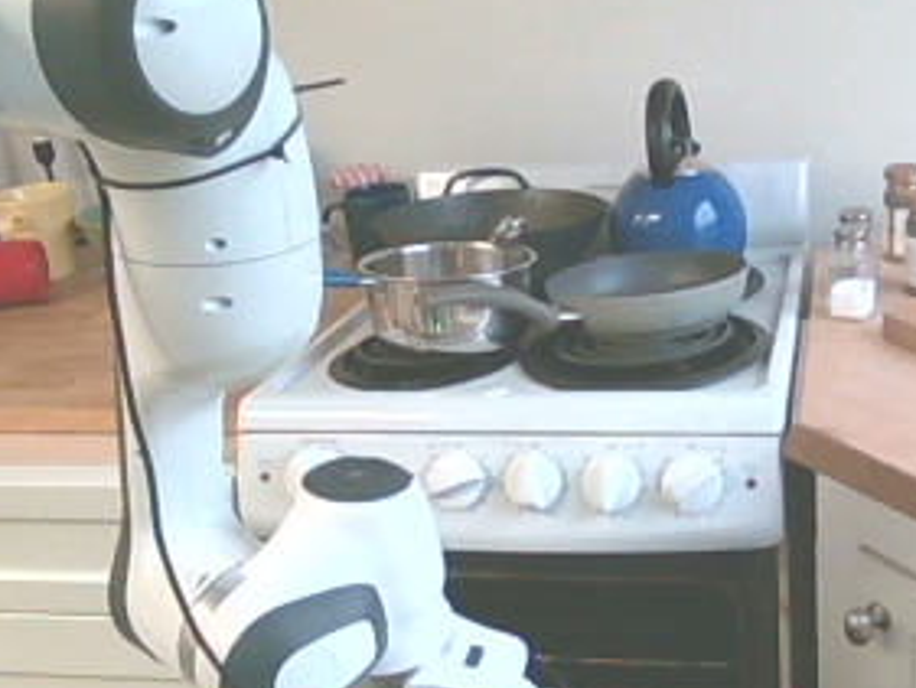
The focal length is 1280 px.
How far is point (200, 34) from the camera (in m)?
0.52
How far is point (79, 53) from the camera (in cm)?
49.4
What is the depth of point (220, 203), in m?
0.63
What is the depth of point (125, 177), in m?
0.62
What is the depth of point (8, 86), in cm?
52.5
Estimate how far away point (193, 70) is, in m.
0.52
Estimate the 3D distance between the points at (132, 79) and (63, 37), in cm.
2.8
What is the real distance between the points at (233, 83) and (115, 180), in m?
0.12
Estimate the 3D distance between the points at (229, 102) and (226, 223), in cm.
9.6
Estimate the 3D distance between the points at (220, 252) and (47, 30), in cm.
15.8
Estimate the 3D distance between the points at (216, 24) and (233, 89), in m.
0.03
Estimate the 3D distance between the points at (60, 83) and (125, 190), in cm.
12.6
